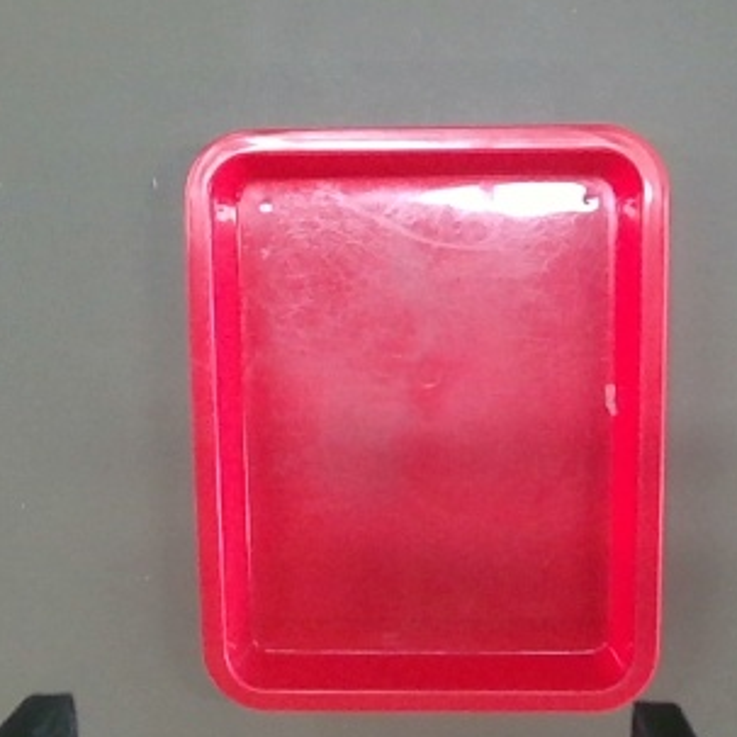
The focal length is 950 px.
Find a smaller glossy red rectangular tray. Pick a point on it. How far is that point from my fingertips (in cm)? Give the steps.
Where the fingertips would meet: at (364, 723), depth ≈ 16.4 cm
Smaller glossy red rectangular tray: at (434, 414), depth ≈ 55.7 cm
Forward = object depth − fingertip depth = 55.7 − 16.4 = 39.3 cm
Right of the fingertips ≈ 1.5 cm
Down from the fingertips ≈ -4.0 cm
Total distance = √(forward² + right² + down²) = √(39.3² + 1.5² + (-4.0)²) = 39.5 cm
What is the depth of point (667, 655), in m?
0.571
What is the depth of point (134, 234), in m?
0.552
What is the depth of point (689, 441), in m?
0.555
